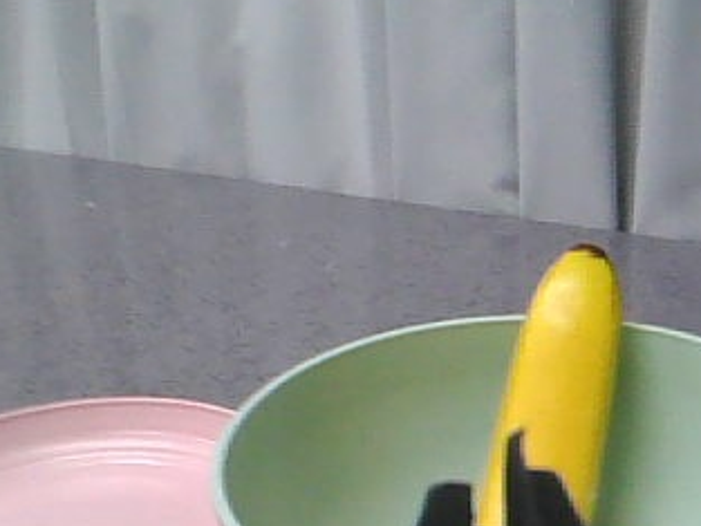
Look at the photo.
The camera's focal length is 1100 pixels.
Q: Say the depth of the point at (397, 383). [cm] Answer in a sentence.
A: The estimated depth of the point at (397, 383) from the camera is 42.0 centimetres.
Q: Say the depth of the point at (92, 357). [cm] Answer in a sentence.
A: The estimated depth of the point at (92, 357) from the camera is 66.1 centimetres.
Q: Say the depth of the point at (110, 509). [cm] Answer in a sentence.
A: The estimated depth of the point at (110, 509) from the camera is 49.0 centimetres.
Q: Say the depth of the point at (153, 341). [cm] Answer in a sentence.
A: The estimated depth of the point at (153, 341) from the camera is 67.9 centimetres.
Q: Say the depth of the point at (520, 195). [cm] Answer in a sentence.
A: The estimated depth of the point at (520, 195) from the camera is 87.1 centimetres.
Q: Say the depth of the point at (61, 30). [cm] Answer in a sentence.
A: The estimated depth of the point at (61, 30) from the camera is 108.0 centimetres.
